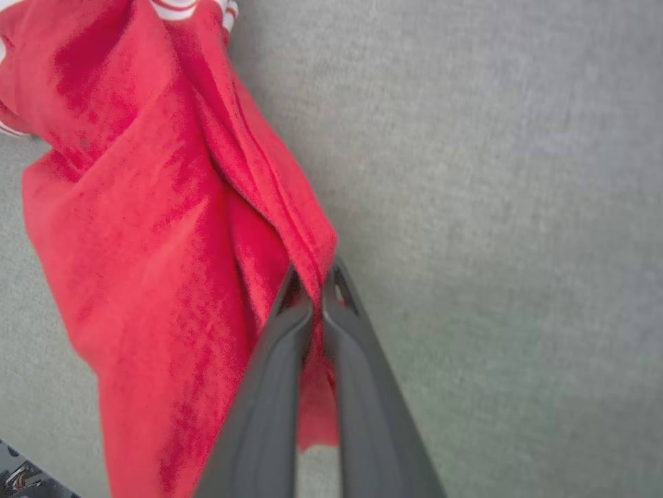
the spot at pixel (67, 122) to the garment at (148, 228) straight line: 7.0 cm
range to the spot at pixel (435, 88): 14.7 cm
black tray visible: no
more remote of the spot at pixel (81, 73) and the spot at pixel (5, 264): the spot at pixel (5, 264)
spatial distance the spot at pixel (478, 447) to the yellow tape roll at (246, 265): yellow tape roll not visible
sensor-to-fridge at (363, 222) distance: no fridge in view
